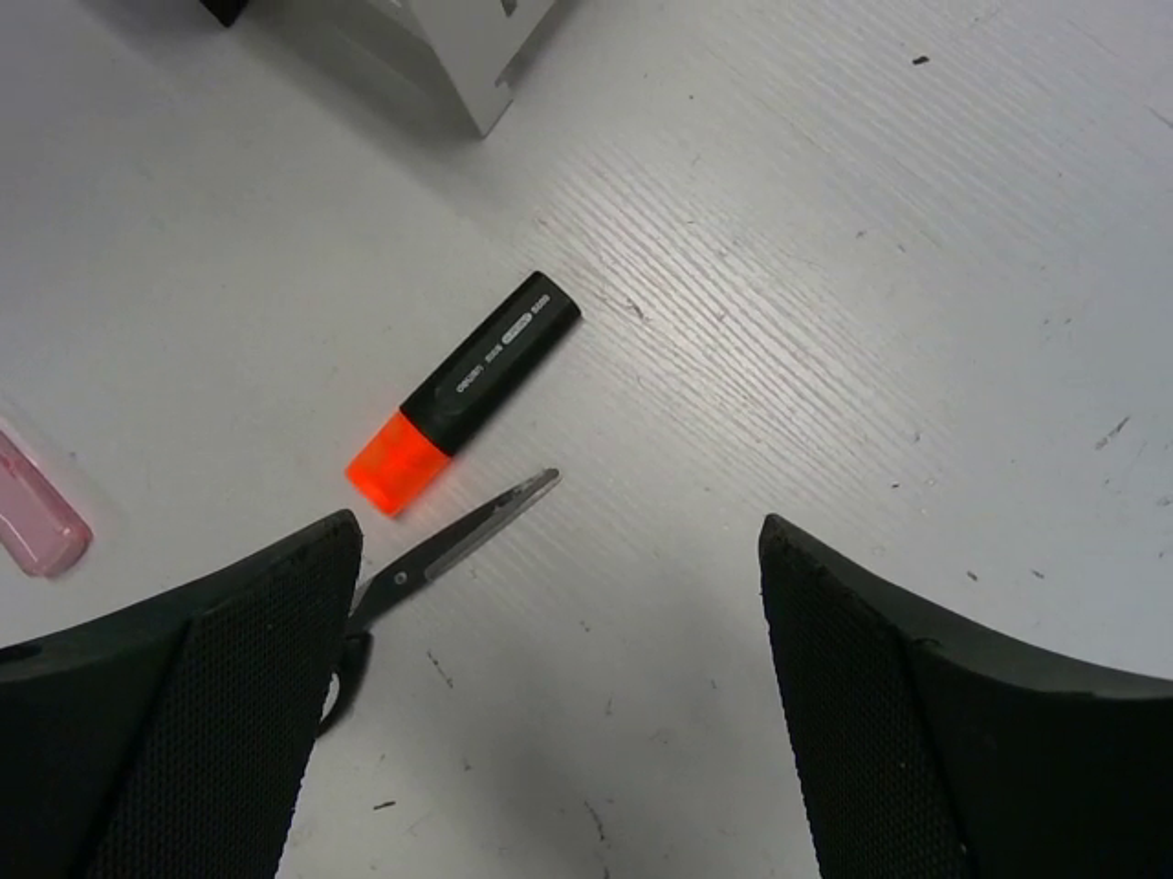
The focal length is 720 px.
[request] How far is it from the highlighter near x=449, y=407 over to the scissors near x=409, y=575 in mm? Tell me briefly.
[reply] About 66 mm apart.
[request] how long is the thing, the highlighter near x=449, y=407
Measure in mm. Tell me briefly.
[reply] Roughly 103 mm at its longest.
[request] Hey, how wide's the highlighter near x=449, y=407 in mm? Answer in a sentence.
[reply] It's about 25 mm across.
